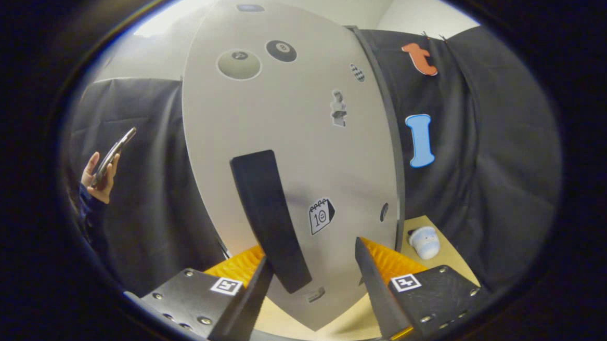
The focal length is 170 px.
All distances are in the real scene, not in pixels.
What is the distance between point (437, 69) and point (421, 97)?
27.8 cm

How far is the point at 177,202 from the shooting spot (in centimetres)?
68.7

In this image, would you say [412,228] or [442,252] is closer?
[442,252]

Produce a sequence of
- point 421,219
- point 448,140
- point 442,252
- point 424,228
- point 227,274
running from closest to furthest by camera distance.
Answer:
point 227,274, point 442,252, point 424,228, point 448,140, point 421,219

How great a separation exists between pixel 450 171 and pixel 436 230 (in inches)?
16.18

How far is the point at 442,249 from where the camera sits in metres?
0.454

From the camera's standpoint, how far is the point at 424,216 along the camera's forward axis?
2.796 feet

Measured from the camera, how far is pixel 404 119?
71.0cm

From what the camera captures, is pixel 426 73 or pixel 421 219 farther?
pixel 421 219

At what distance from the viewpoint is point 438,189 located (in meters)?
0.779

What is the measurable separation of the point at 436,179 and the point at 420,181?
0.114 metres

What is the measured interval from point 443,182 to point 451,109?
1.633 feet

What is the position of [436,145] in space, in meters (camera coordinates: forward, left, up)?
(0.711, -0.712, 0.166)

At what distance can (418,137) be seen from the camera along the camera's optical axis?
0.723 m

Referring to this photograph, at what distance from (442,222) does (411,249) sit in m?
0.591

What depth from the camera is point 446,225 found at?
2.743 feet

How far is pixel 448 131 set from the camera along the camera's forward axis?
0.663m

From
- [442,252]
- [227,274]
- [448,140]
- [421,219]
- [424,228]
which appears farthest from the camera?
[421,219]

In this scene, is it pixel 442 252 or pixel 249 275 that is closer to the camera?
pixel 249 275

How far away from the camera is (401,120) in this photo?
0.716m

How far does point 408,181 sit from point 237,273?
0.959m

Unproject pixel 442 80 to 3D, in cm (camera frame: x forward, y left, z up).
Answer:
(57.4, -75.9, 59.7)

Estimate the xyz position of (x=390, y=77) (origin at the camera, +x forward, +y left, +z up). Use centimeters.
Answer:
(65.0, -41.8, 54.1)
